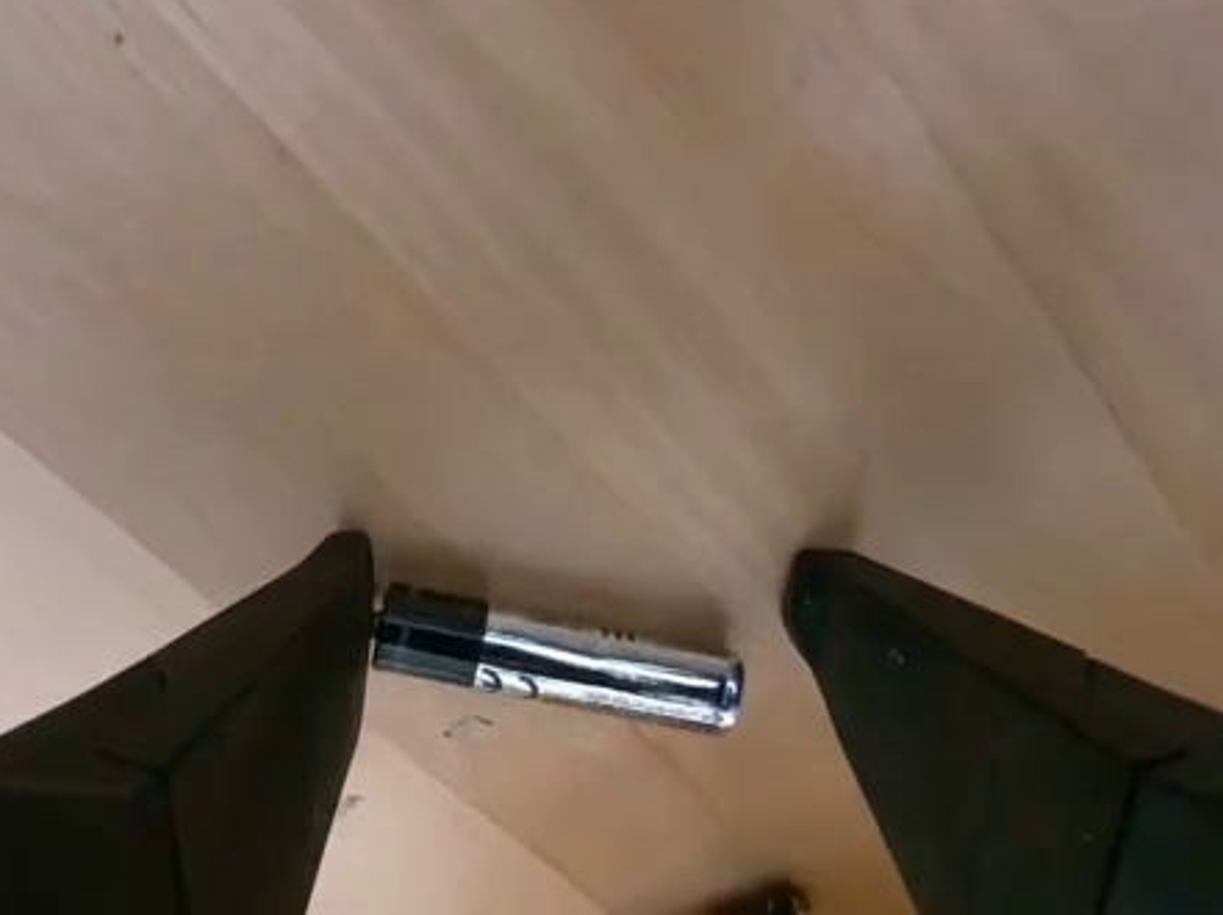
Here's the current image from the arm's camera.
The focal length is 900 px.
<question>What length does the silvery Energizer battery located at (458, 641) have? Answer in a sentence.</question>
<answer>The physical length of the silvery Energizer battery located at (458, 641) comes to roughly 0.043 meters.</answer>
